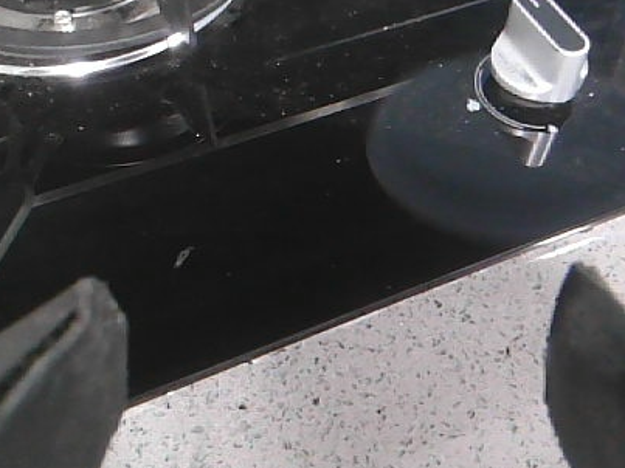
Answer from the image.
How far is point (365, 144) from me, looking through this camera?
12.5 inches
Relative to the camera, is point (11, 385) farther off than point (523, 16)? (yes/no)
no
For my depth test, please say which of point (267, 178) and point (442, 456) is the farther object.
point (267, 178)
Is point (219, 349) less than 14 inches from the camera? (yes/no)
yes
